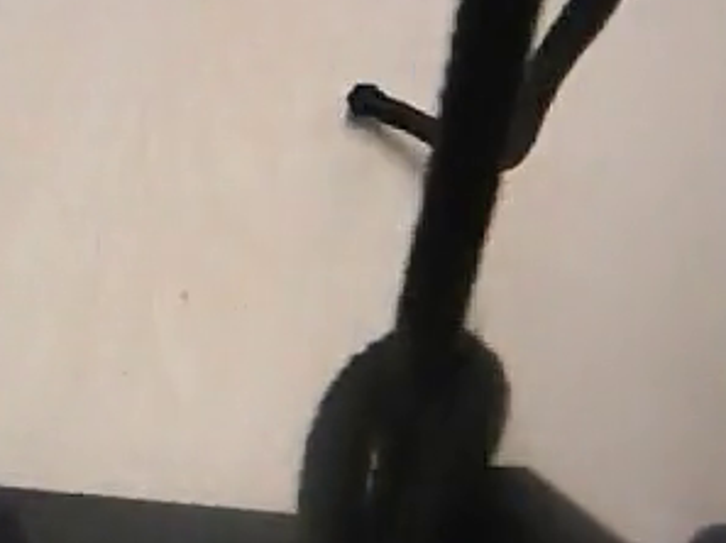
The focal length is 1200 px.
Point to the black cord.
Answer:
[448,206]

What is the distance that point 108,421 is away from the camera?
27.1 centimetres

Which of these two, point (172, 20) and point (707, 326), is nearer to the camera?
point (707, 326)

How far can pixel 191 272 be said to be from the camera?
0.31 metres

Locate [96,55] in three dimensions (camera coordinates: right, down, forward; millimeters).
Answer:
(-83, -68, 371)

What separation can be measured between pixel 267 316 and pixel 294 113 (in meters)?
0.08

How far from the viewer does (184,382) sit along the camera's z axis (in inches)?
11.08

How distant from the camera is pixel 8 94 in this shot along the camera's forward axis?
35.3 cm

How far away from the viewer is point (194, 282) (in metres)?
0.31

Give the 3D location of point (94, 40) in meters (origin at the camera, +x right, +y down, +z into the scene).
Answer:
(-0.085, -0.073, 0.377)

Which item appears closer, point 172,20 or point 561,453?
point 561,453

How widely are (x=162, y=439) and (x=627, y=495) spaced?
104mm

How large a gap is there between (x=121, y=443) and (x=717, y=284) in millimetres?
162

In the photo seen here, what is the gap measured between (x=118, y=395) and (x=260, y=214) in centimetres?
7.3

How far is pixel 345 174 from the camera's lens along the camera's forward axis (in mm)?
342

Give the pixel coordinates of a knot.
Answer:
[416, 404]

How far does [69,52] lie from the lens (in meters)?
0.37

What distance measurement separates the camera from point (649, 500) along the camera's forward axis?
0.903ft
